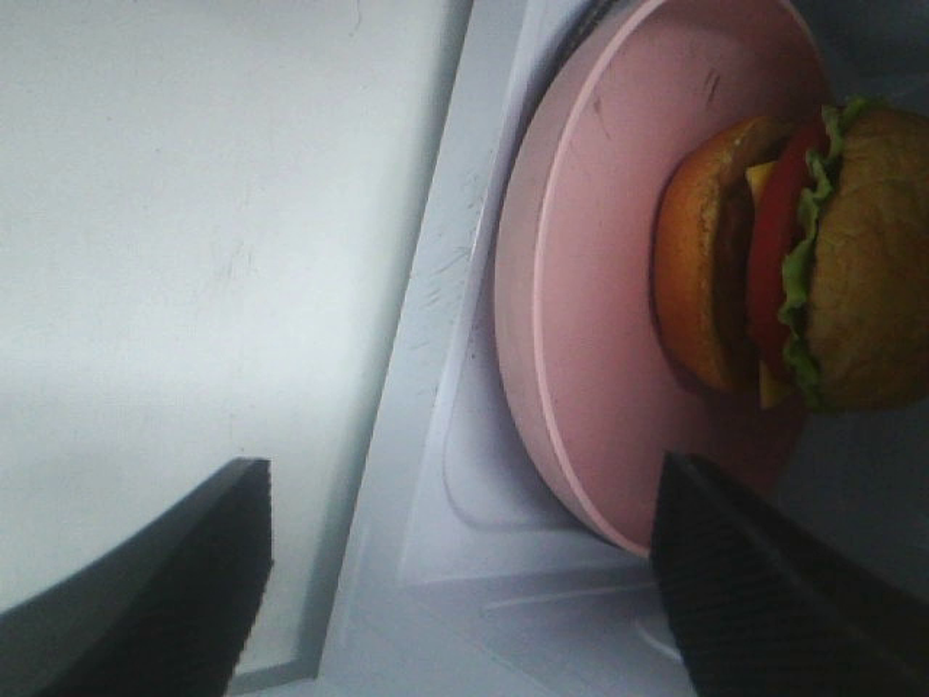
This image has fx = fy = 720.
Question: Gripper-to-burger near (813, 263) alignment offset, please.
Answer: right by 0.111 m and up by 0.008 m

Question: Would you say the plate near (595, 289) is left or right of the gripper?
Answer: right

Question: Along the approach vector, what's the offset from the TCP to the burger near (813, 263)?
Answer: 0.115 m

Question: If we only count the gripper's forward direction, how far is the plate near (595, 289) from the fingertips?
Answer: 0.145 m

